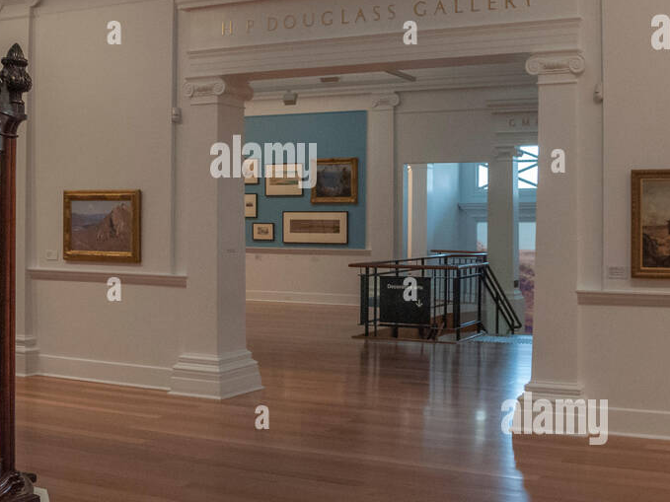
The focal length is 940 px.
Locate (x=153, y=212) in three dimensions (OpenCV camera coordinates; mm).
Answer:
(-1947, -411, 9982)

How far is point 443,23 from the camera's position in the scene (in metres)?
8.63

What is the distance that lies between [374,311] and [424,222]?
640 centimetres

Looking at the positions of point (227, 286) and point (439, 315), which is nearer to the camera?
point (227, 286)

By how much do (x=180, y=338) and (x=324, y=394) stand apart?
5.30 feet

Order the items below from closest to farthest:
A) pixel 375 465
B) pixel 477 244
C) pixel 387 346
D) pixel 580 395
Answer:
pixel 375 465 < pixel 580 395 < pixel 387 346 < pixel 477 244

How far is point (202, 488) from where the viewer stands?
6236mm

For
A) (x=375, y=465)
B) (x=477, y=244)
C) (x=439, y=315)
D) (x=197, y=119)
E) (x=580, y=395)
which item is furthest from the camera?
(x=477, y=244)

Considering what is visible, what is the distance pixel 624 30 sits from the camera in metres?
8.01

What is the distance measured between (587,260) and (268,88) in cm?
1201

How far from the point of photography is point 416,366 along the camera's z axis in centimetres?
1142

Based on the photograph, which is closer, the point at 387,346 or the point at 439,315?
the point at 387,346

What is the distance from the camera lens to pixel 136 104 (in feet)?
32.9

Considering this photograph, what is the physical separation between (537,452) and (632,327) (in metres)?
1.46

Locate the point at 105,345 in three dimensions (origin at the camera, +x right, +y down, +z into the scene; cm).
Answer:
(-254, 105, 1032)

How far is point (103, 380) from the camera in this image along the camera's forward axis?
1030cm

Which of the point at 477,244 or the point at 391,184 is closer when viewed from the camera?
the point at 391,184

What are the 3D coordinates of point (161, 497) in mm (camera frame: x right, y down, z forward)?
(-1106, 1564, 5999)

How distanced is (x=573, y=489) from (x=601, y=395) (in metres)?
1.95

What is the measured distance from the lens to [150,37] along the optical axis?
9932 mm

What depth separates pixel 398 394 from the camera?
9683mm

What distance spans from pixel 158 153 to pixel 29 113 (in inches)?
81.7

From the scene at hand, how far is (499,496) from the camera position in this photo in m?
6.18
